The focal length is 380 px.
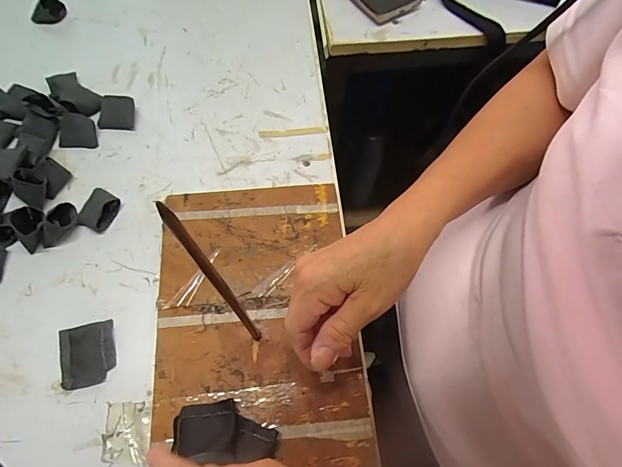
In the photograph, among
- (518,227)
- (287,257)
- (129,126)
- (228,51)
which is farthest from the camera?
(228,51)

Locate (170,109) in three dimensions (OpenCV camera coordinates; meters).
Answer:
(-0.167, -0.147, 0.457)

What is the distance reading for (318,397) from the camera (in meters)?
0.313

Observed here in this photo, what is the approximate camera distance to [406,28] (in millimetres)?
525

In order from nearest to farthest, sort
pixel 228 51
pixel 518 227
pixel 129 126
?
pixel 518 227, pixel 129 126, pixel 228 51

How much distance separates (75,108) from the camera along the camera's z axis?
0.429 m

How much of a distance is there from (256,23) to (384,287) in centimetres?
45.9

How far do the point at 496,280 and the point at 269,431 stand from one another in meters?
0.209

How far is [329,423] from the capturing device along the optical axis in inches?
11.99

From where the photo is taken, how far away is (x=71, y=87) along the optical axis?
444 mm

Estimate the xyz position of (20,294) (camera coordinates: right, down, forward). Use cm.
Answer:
(-28.0, 5.9, 35.5)

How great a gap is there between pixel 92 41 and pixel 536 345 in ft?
1.927

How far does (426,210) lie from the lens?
0.832 ft

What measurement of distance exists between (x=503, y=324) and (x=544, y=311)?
62 mm

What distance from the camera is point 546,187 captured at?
0.252 metres

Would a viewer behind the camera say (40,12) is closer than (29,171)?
No

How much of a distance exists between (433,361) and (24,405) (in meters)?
0.350

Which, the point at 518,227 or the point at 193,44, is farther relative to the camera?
the point at 193,44

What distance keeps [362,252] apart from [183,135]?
0.980 feet

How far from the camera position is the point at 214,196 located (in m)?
0.395

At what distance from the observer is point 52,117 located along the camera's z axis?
423 mm

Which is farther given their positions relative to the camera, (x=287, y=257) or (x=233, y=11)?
(x=233, y=11)

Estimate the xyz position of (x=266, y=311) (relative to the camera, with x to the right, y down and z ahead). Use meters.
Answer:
(-0.041, 0.071, 0.344)
